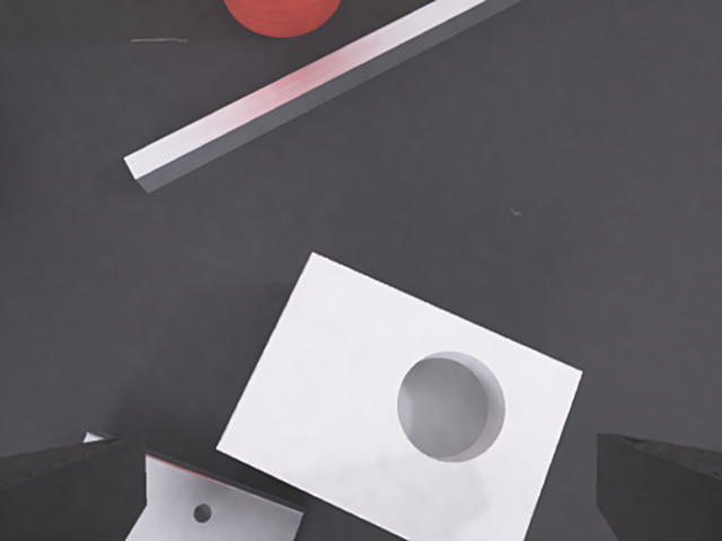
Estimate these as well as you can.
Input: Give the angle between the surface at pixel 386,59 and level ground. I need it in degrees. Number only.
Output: 90
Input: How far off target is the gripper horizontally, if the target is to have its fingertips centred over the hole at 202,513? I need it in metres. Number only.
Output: 0.050
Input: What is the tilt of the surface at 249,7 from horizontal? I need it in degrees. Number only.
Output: 84
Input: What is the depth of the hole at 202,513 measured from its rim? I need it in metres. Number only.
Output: 0.006
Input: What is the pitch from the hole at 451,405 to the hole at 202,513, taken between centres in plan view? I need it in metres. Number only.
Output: 0.077
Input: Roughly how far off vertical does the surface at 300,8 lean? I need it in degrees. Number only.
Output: 6
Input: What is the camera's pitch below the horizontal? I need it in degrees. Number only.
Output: 76
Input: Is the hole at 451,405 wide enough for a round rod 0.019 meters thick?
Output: Yes
